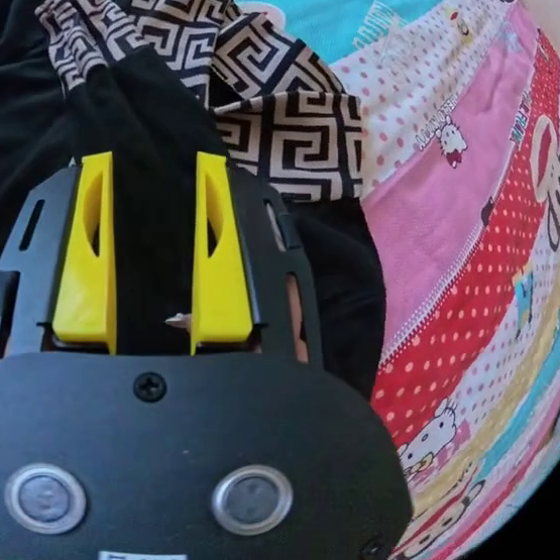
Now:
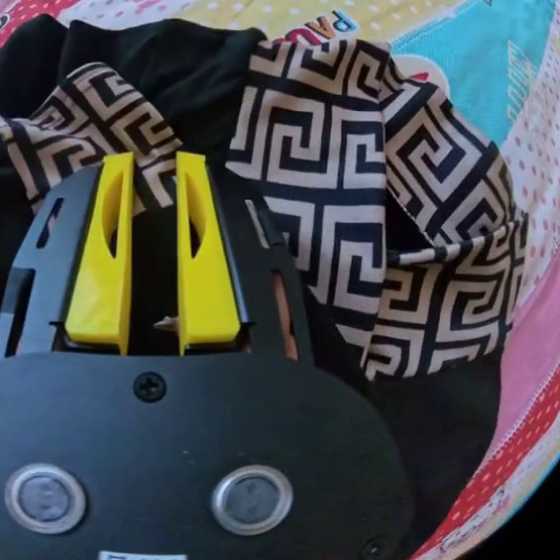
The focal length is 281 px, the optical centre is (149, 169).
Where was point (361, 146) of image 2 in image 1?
[198, 45]
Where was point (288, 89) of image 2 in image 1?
[155, 16]
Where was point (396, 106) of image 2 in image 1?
[229, 26]
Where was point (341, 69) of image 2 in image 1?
[194, 6]
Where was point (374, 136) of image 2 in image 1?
[208, 39]
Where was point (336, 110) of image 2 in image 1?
[186, 29]
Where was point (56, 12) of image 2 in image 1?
out of view
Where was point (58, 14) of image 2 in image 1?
out of view
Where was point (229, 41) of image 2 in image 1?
out of view
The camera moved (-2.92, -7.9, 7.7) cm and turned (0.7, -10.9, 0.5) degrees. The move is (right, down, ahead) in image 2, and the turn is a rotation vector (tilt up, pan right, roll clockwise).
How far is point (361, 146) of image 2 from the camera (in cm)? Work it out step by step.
Match in image 1: (198, 45)
Lens distortion: too large to triangulate
Estimated depth: about 11.0 cm
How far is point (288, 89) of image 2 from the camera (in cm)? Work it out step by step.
Match in image 1: (155, 16)
Lens distortion: too large to triangulate
Estimated depth: about 12.7 cm
